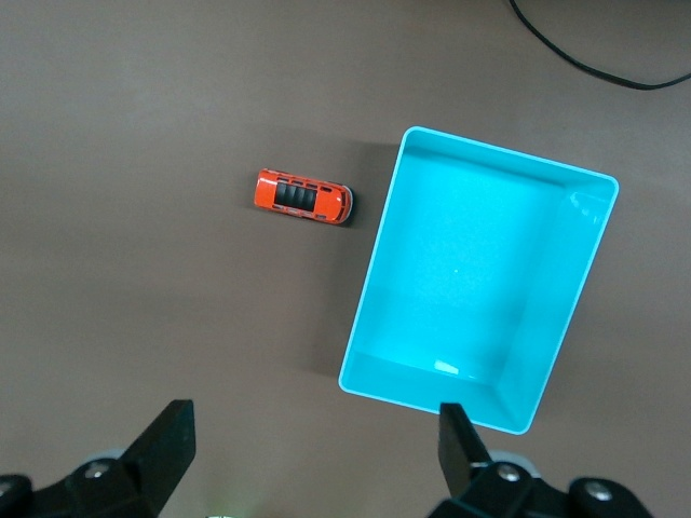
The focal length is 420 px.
Nearer to camera: the bus at (302, 198), or the surface at (600, 502)?
=> surface at (600, 502)
what's the real distance the box at (475, 271) to the bus at (302, 198)
In centimetres, please.
=> 25.4
What is the depth value of the box at (475, 271)? In centimetres, please.
=> 57.2
How far does the surface at (267, 192) lie from the point of view of this shot? In centimetres, please.
=> 51.5
I'd like the distance from the camera to the surface at (626, 269). In centimetres, please.
=> 56.2
Taking depth into account, what's the distance between the surface at (166, 52) and the surface at (649, 248)? In centimetres, please.
=> 69.1
Is the surface at (649, 248) at less than 30cm from the camera?
=> no
